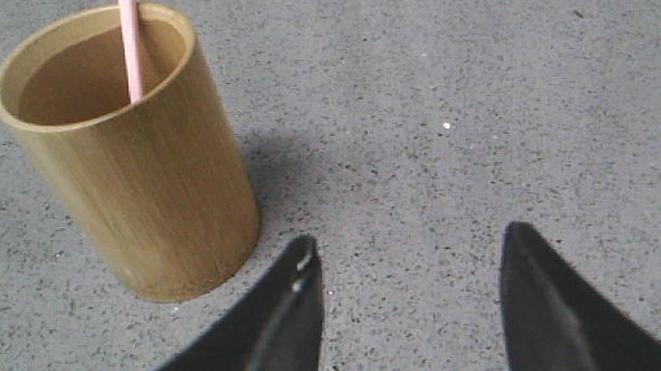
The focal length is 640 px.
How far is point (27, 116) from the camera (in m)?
0.264
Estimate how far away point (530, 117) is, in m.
0.406
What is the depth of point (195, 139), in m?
0.270
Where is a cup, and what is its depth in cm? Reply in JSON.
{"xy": [148, 173], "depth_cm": 25.9}
